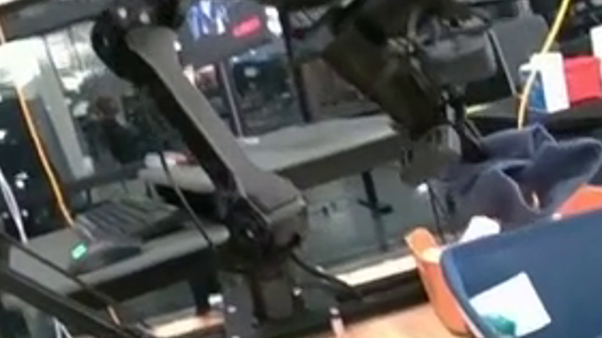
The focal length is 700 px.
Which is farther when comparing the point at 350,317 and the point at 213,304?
the point at 213,304

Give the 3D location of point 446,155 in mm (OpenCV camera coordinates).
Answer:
(124, -10, 614)

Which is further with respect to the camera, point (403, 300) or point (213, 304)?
point (213, 304)

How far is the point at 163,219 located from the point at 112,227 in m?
0.097

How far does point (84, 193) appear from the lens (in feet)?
11.321

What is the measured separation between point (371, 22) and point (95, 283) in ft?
2.203

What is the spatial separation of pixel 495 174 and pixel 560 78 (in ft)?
6.812

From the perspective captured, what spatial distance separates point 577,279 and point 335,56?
0.280 m

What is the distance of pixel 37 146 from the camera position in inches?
133.56

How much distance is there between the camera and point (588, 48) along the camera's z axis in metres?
2.605

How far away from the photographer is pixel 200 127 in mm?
760

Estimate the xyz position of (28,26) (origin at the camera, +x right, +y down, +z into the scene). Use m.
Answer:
(-1.312, -0.681, 3.345)

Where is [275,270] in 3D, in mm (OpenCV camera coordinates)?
(-29, 112, 756)

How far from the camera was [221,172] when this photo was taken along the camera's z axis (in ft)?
2.457

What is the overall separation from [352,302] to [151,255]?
461 millimetres

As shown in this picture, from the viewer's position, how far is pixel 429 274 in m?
0.685

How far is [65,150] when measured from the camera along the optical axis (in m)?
3.423

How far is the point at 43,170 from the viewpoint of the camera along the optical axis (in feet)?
11.177

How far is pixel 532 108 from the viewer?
2.606m

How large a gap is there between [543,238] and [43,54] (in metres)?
3.281
